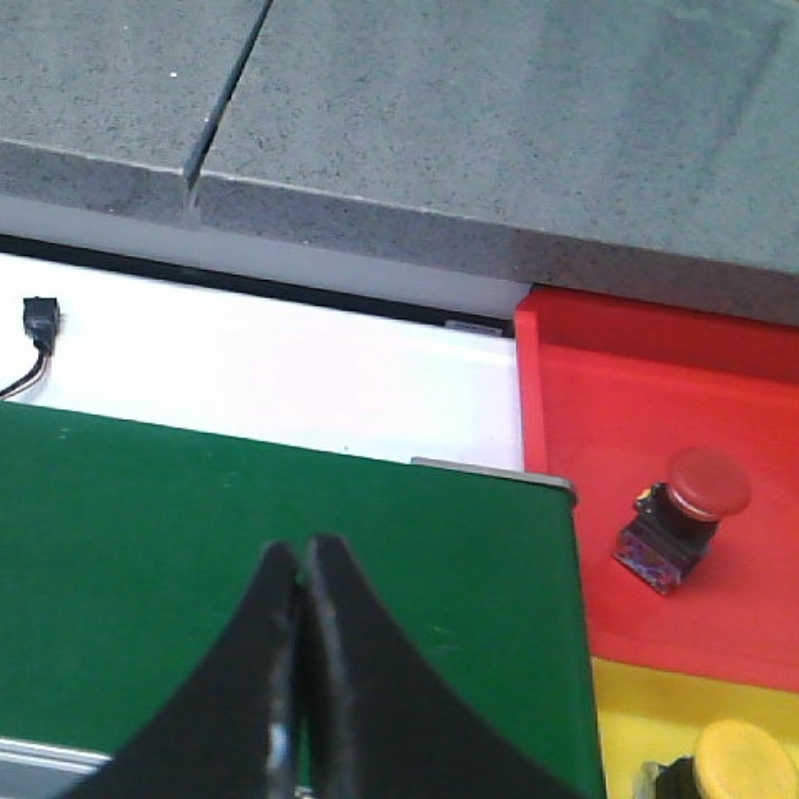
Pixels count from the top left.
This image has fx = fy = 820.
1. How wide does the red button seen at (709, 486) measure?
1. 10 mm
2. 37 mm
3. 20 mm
2.
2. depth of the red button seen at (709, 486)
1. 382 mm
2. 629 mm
1.
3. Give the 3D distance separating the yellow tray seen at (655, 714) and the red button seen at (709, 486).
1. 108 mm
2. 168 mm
1.
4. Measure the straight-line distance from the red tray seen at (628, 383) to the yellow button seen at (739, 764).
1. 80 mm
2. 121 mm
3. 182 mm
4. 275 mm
4.
